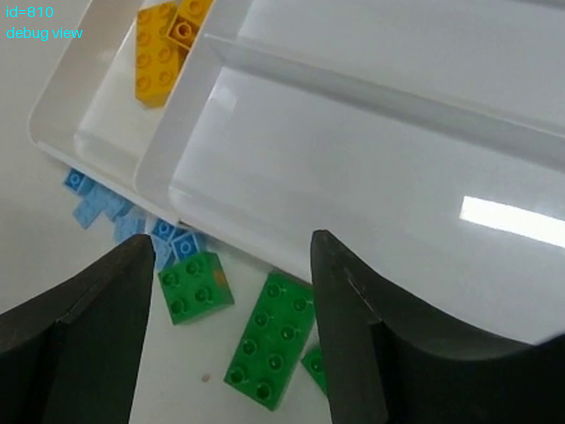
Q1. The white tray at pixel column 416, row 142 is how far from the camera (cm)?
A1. Approximately 27 cm.

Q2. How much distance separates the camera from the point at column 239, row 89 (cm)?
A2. Close to 31 cm.

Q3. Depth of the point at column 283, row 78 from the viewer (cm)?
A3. Somewhere near 30 cm.

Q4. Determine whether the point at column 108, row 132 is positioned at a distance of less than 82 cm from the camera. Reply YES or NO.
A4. YES

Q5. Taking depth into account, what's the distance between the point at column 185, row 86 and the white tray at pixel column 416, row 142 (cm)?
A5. Approximately 13 cm.

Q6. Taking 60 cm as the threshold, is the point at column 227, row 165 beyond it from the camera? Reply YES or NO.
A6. NO

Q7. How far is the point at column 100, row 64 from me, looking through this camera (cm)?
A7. Around 35 cm.

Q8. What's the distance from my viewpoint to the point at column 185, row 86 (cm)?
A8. I'd estimate 29 cm.

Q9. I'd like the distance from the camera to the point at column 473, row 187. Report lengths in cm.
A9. Looks like 26 cm.

